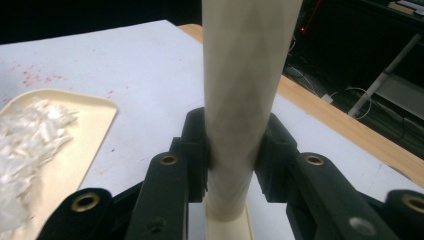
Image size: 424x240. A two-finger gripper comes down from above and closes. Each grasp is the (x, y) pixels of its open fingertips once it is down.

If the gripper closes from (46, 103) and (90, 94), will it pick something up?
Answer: No

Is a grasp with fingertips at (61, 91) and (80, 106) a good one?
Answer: No

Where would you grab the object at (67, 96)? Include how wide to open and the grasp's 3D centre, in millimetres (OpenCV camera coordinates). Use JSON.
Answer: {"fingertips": [[62, 109], [79, 89]], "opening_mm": 41, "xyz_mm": [-185, -27, 284]}

